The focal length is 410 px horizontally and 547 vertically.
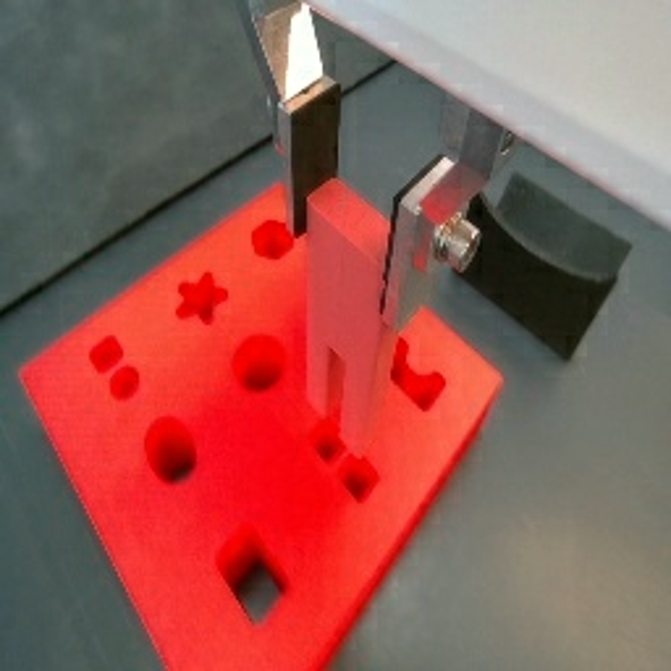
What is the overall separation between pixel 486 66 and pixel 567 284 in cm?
29.6

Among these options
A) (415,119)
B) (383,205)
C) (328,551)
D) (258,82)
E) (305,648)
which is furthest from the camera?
(415,119)

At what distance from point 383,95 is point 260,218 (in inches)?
11.98

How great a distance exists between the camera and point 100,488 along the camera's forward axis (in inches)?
9.09

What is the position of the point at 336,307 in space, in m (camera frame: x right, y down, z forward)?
(0.004, -0.009, 0.160)

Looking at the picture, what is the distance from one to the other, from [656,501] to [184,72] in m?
0.510

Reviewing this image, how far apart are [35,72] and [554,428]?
49.5 cm

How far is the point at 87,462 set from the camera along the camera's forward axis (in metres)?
0.238

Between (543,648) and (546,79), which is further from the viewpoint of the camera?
(543,648)

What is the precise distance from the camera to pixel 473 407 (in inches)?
10.41

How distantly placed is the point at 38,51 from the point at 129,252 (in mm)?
150

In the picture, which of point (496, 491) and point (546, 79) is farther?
point (496, 491)

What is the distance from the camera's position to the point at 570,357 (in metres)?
0.344

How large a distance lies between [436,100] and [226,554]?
0.513m

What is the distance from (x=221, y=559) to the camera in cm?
22.1

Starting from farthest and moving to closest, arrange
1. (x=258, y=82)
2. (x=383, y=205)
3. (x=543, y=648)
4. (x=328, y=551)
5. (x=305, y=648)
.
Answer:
1. (x=258, y=82)
2. (x=383, y=205)
3. (x=543, y=648)
4. (x=328, y=551)
5. (x=305, y=648)

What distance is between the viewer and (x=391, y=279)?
124 mm

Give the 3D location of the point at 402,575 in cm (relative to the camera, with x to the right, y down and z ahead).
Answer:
(4.8, 11.4, 26.1)

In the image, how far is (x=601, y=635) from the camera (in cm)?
24.8

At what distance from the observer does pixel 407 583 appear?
0.850 ft

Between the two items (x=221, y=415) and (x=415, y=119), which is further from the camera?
(x=415, y=119)

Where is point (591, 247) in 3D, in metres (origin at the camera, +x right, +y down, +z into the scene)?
(0.248, -0.064, 0.383)

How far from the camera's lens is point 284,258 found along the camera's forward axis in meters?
0.326
